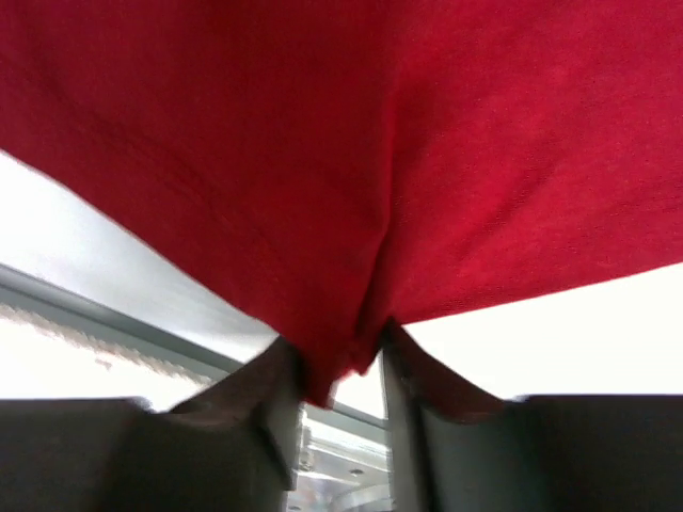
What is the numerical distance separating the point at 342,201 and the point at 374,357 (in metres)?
0.06

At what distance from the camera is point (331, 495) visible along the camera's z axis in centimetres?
18.4

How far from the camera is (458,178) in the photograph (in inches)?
4.23

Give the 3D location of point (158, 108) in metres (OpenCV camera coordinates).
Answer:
(-0.043, -0.035, 0.096)

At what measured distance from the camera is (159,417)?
0.134 ft

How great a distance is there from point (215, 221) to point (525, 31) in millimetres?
86

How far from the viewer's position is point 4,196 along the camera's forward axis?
11.2 cm

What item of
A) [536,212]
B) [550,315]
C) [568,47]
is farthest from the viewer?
[550,315]

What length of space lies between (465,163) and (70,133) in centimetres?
9.6

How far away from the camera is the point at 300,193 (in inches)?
4.30

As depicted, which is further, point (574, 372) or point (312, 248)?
point (574, 372)

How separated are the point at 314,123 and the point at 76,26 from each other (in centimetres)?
5.2

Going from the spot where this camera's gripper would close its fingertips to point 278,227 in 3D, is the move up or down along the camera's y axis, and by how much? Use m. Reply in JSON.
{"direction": "up", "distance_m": 0.032}

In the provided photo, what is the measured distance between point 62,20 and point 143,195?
0.04 meters

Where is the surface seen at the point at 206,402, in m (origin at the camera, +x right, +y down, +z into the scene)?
(-0.025, 0.025, 0.074)

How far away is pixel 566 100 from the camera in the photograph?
0.10 m

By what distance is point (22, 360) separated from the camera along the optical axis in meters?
0.15

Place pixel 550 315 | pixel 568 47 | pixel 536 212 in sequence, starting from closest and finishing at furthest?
pixel 568 47 → pixel 536 212 → pixel 550 315

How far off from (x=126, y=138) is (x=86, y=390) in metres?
0.12

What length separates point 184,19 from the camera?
0.273 ft

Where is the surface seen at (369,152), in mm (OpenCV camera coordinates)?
(6, -26, 101)

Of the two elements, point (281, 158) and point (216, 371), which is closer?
point (281, 158)

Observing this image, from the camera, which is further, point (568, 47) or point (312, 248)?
point (312, 248)

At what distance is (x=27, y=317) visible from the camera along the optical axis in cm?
13.9

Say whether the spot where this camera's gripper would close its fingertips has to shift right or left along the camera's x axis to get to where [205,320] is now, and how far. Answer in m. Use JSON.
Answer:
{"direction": "left", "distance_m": 0.047}

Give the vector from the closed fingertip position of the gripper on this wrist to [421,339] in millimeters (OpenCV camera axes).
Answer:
(29, 6, 3)

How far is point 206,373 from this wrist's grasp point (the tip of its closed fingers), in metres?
0.06
